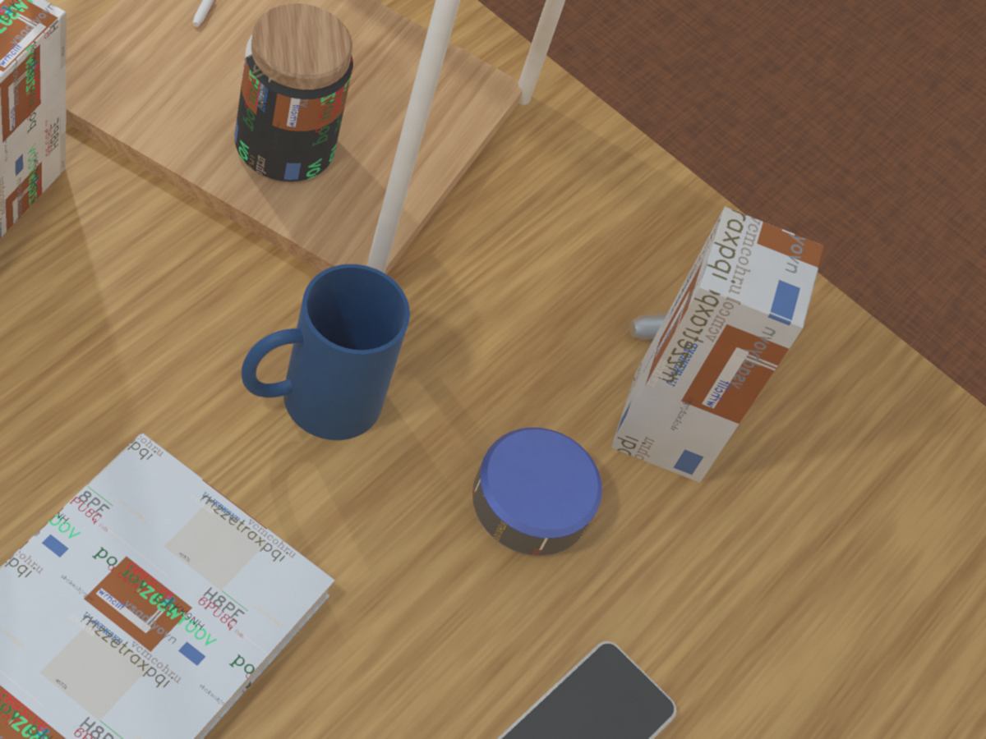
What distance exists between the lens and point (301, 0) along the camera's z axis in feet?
4.45

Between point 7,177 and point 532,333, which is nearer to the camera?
point 7,177

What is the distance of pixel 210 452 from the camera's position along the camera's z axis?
1.14m

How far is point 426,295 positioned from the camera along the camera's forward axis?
1.25m

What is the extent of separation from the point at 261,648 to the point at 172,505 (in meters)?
0.11

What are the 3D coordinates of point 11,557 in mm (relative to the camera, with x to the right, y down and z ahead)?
(-298, 116, 1047)

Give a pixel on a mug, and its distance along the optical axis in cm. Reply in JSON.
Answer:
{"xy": [328, 371], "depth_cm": 109.6}

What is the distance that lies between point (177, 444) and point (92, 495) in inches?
3.14

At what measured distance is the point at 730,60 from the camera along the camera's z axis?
234.4cm

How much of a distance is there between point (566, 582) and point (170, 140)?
0.44m

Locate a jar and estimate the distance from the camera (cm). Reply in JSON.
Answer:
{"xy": [293, 92], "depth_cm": 117.1}

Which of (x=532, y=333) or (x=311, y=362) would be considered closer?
(x=311, y=362)

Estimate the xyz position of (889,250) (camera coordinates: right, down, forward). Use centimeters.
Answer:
(52.0, -15.6, 221.9)

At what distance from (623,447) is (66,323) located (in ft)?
1.31

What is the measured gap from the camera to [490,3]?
2.30m

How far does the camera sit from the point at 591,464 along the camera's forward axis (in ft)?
3.80

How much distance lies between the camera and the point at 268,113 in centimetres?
119.1

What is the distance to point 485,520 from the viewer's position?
1.15 m

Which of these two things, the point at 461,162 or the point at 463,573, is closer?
the point at 463,573
